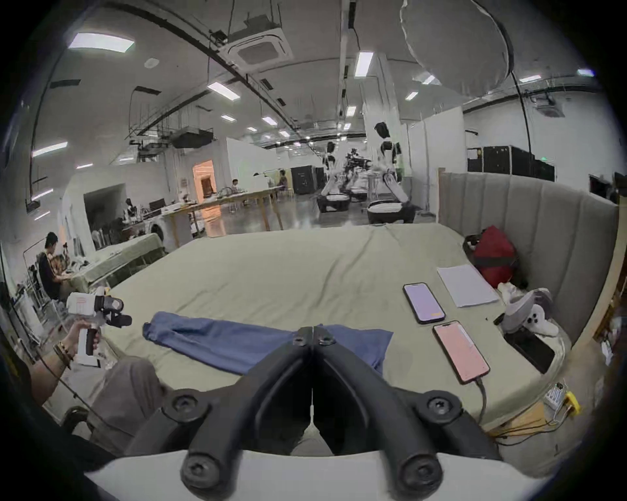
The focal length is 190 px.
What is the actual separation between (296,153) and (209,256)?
822.5 centimetres

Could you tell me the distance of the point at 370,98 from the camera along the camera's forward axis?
4434 mm

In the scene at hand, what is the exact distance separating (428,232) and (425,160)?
9.044 ft

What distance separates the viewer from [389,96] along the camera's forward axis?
13.771ft

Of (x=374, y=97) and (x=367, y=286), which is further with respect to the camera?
(x=374, y=97)

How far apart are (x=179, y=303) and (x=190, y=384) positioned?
0.380 metres

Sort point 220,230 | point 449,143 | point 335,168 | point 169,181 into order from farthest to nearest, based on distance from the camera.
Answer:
point 169,181 > point 220,230 > point 335,168 > point 449,143

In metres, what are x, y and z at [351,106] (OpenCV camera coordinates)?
(1.430, -5.388, 5.477)

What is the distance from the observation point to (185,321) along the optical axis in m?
0.442

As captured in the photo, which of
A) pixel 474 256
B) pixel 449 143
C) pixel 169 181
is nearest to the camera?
pixel 474 256

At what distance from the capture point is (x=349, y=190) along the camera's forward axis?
4.720 metres

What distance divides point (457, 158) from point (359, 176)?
9.961ft

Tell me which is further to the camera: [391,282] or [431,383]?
[391,282]

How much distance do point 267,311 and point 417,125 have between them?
3931mm

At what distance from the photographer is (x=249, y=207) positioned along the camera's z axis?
6.680m

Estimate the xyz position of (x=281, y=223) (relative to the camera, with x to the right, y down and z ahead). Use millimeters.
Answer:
(-498, -414, 2777)

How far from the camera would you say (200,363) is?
1.049ft

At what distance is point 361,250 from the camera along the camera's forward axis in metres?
0.817

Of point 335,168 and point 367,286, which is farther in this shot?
point 335,168

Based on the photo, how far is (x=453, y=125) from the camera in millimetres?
1703

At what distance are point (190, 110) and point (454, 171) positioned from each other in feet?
30.516

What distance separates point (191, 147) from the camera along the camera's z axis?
5651mm

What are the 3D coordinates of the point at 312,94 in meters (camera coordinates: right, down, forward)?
(-0.043, -6.998, 6.360)
